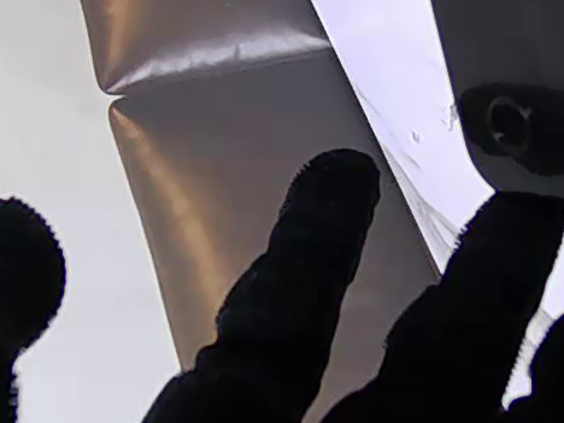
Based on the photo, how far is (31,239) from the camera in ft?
0.329

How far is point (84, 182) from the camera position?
1.453 ft

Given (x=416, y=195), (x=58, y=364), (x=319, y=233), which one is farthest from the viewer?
(x=416, y=195)

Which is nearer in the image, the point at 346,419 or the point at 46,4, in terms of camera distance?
the point at 346,419

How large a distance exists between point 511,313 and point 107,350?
1.082 feet

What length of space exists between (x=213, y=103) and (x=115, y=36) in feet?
0.298

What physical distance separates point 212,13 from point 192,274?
8.41 inches

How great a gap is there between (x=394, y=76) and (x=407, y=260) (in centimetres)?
12.8

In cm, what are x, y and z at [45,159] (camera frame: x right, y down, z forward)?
(-15.8, -3.5, 44.4)

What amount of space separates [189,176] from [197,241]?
4.8cm

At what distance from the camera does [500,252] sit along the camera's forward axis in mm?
121

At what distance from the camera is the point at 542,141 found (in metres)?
0.110

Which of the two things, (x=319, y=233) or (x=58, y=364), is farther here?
(x=58, y=364)

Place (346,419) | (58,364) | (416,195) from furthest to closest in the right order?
(416,195) → (58,364) → (346,419)

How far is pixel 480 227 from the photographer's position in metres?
0.126

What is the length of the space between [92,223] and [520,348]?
357 mm

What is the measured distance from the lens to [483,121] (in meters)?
0.122

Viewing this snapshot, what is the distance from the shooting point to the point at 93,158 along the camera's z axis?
0.451 metres

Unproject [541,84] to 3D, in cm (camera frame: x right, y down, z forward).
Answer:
(4.3, -2.1, 10.5)

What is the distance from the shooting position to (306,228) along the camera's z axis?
13.2 centimetres

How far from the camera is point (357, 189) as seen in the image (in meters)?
0.137

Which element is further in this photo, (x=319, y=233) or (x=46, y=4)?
(x=46, y=4)

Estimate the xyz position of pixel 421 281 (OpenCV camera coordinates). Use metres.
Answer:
(0.097, 0.048, 0.457)
